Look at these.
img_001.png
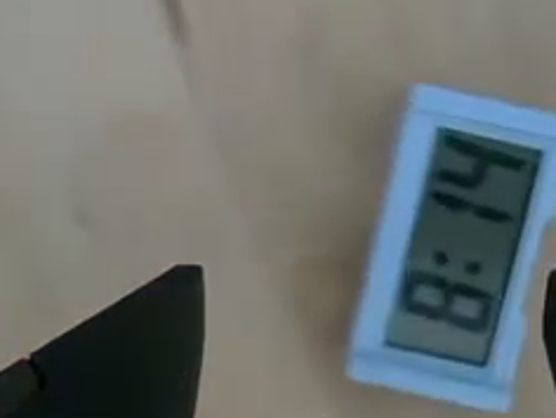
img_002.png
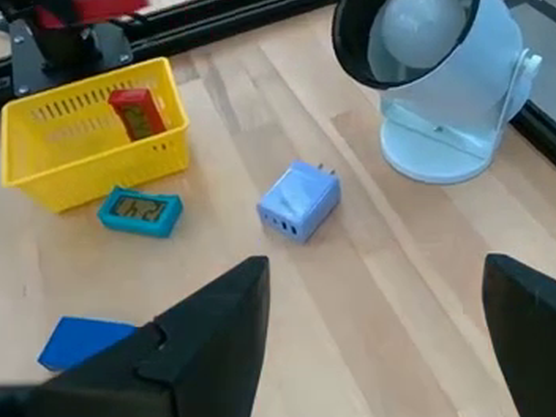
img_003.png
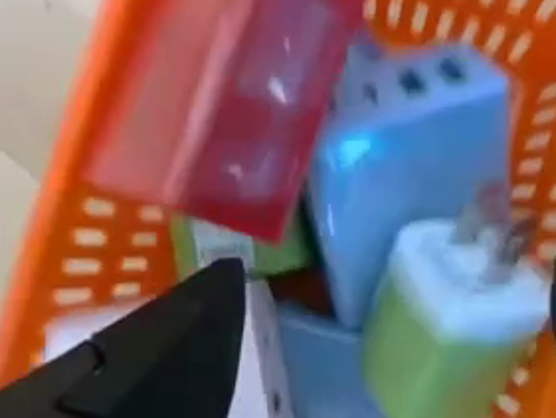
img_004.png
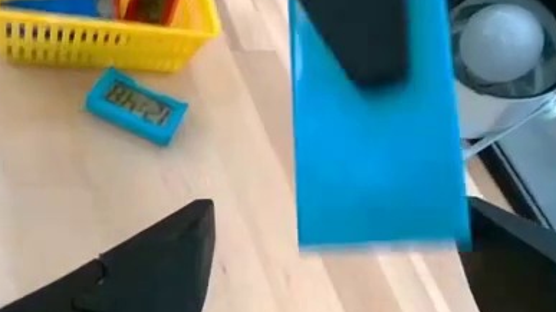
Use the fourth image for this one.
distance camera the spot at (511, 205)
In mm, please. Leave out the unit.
464
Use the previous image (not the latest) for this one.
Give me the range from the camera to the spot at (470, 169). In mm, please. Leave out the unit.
129
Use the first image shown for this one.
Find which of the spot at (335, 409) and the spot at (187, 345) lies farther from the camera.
spot at (335, 409)
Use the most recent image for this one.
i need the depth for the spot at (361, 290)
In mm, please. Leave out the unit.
341
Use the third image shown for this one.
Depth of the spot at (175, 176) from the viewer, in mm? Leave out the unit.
107
